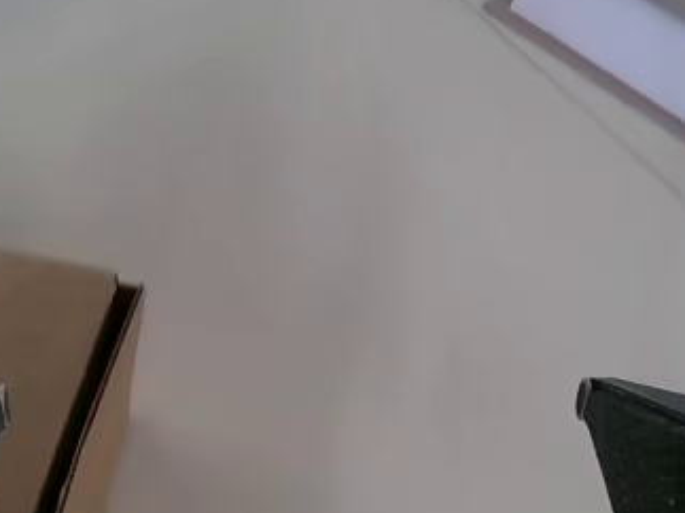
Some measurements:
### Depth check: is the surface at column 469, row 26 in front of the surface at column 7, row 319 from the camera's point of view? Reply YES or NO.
NO

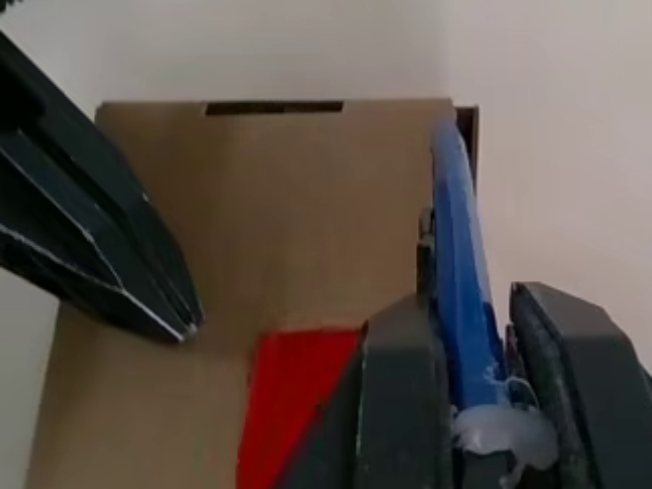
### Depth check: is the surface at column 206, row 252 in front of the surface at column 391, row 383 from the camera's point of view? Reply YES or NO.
NO

